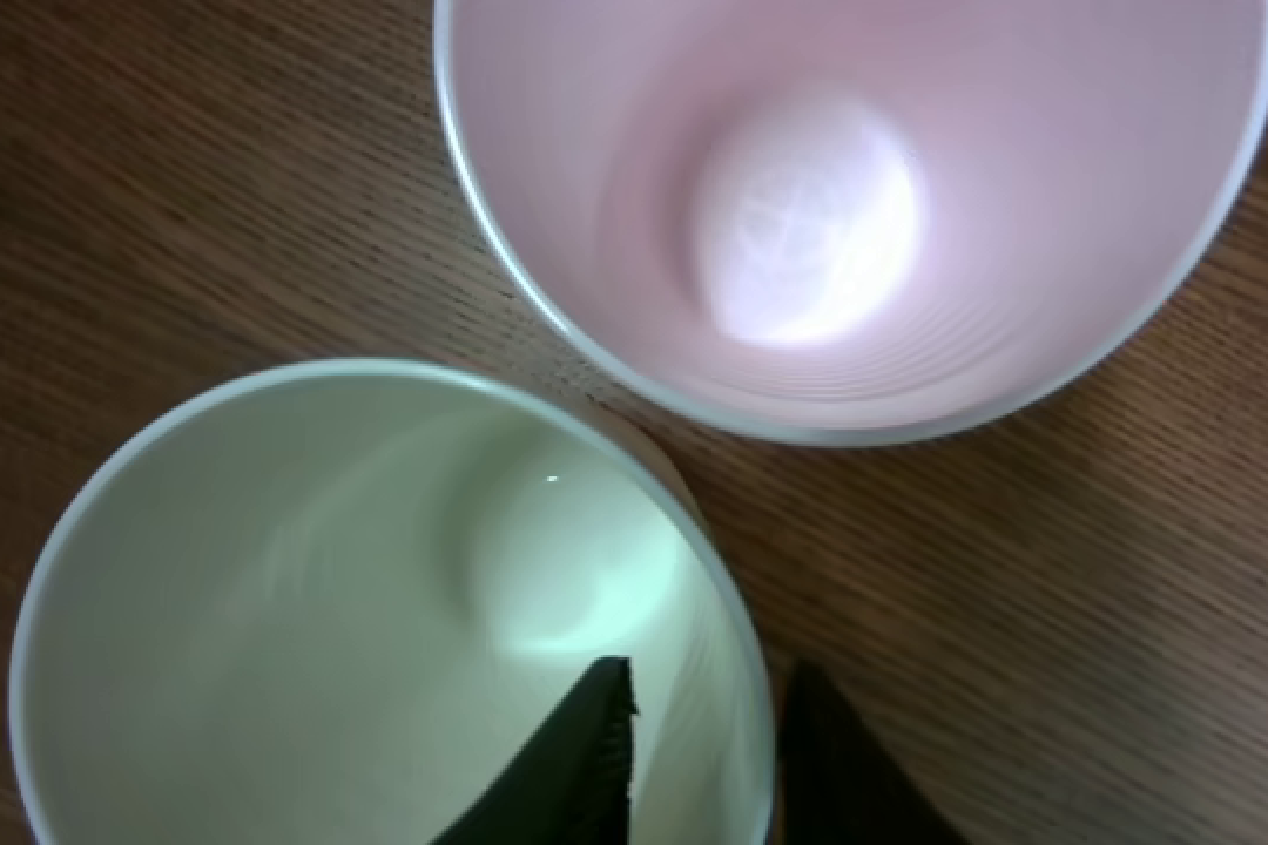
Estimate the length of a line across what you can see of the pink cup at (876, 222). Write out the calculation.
Real size ≈ 6.8 cm
Endpoints: (480, 222), (1219, 222)
Size in pixels = 1219 - 480 = 739 px
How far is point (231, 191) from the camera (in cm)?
15.7
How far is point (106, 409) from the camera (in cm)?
16.2
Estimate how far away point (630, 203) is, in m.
0.136
